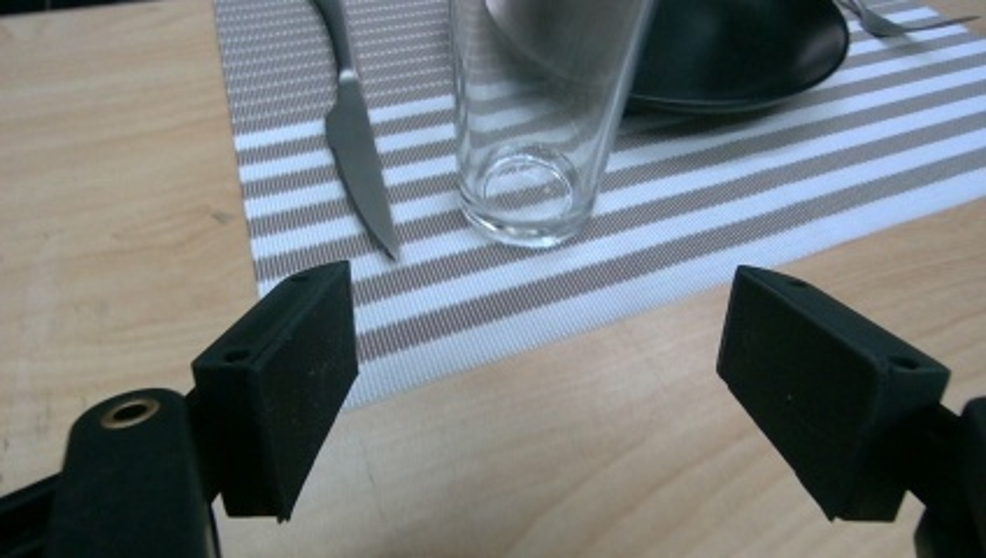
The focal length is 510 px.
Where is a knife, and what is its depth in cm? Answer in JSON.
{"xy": [354, 140], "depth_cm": 23.0}
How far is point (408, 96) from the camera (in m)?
0.258
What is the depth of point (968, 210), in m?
0.227
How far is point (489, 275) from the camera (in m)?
0.194
